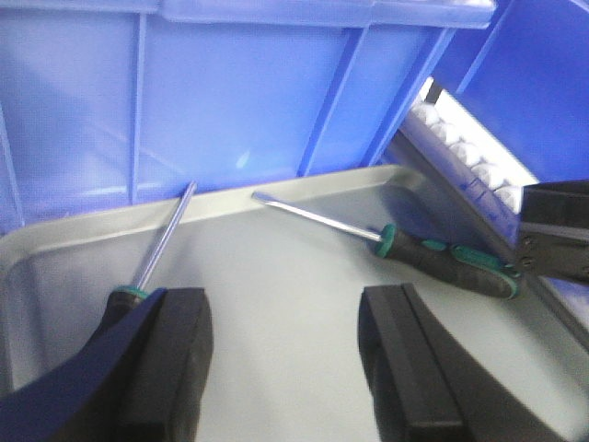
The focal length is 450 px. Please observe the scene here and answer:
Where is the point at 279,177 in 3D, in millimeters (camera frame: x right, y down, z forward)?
(-4, -19, 364)

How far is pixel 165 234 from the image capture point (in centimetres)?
30.2

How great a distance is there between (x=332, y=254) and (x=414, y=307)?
0.24 metres

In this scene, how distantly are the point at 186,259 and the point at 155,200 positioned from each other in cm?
5.0

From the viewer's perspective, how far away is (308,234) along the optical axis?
0.34 meters

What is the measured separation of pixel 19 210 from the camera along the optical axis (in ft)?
0.89

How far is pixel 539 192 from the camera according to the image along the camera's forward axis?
270mm

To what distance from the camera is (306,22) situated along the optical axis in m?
0.25

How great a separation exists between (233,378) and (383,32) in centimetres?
23.1

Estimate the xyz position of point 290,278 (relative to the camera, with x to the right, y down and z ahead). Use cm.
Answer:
(0.4, 5.3, 31.0)

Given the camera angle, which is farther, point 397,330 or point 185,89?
point 185,89

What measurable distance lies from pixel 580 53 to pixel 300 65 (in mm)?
315

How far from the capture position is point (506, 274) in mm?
328

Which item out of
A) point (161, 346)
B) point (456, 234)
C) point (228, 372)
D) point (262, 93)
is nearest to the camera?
point (161, 346)

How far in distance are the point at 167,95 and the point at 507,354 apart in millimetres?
278

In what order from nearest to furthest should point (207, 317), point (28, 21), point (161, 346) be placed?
point (161, 346) < point (207, 317) < point (28, 21)

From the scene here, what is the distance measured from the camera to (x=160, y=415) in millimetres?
68

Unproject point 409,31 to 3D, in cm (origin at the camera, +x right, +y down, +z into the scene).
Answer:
(8.4, -11.3, 30.3)

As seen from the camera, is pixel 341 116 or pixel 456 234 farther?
pixel 456 234

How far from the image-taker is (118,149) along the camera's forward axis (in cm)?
27.2

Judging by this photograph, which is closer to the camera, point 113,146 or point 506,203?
point 113,146

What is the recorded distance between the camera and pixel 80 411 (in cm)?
6.3

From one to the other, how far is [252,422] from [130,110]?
0.18 m
